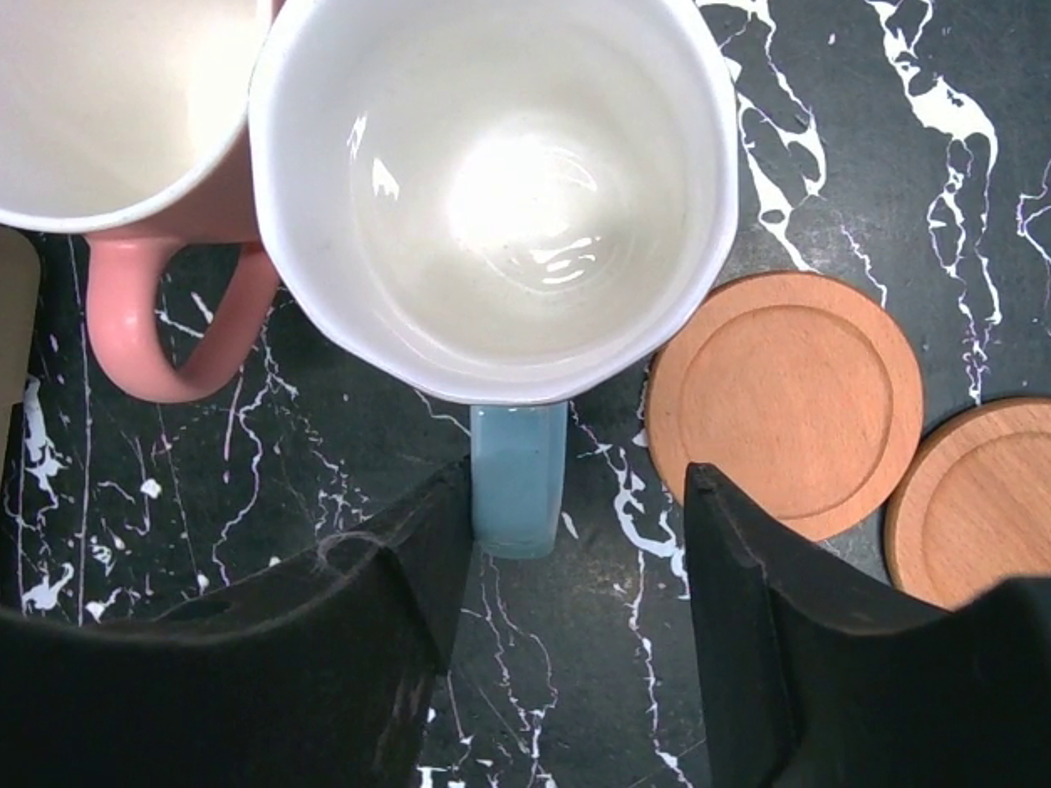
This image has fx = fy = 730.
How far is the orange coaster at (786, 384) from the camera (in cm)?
23.6
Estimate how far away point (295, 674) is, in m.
0.062
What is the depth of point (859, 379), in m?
0.233
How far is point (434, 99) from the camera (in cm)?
12.3
